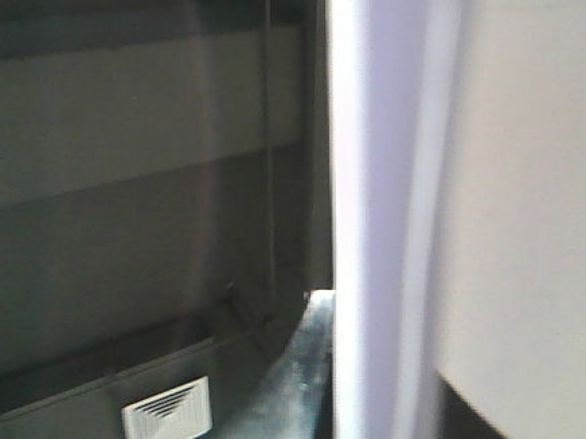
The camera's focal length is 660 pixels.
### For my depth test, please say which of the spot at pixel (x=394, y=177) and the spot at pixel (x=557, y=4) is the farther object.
The spot at pixel (x=557, y=4) is more distant.

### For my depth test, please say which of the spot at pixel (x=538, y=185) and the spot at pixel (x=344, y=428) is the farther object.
The spot at pixel (x=538, y=185) is more distant.

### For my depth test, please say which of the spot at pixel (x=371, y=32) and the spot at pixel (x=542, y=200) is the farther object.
The spot at pixel (x=542, y=200) is more distant.

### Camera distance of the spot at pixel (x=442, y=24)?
That's 25.3 cm.

